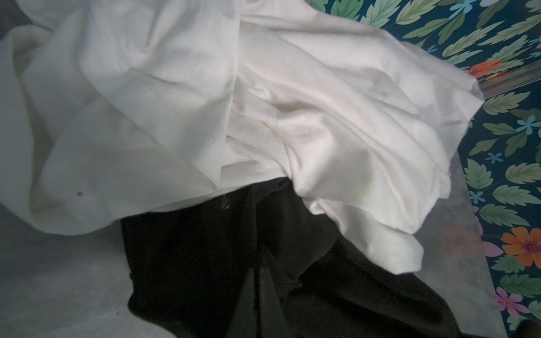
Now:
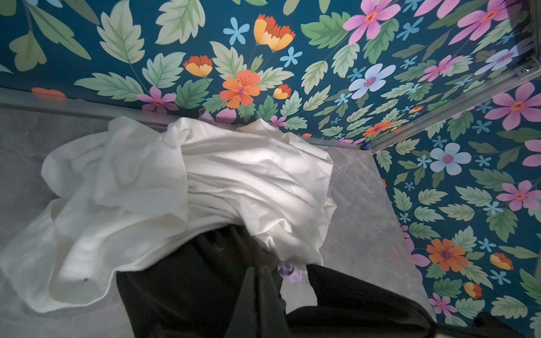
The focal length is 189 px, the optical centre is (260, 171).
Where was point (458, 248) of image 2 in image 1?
out of view
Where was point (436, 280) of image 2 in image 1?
[506, 274]
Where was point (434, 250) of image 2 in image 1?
[513, 240]
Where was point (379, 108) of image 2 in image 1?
[503, 33]
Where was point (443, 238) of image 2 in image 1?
[532, 227]
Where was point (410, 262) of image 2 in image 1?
[480, 251]
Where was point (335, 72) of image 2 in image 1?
out of view
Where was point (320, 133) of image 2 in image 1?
hidden
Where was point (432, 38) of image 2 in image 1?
out of view
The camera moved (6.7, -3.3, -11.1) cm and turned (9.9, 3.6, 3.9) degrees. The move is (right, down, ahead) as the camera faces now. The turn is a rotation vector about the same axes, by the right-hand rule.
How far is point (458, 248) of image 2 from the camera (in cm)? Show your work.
In image 1: out of view, so can't triangulate
Depth by eye ≈ 54.2 cm
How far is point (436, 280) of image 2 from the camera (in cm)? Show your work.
In image 1: (506, 274)
Lens distortion: small, but non-square pixels can throw off triangulation
Depth by eye ≈ 58.3 cm
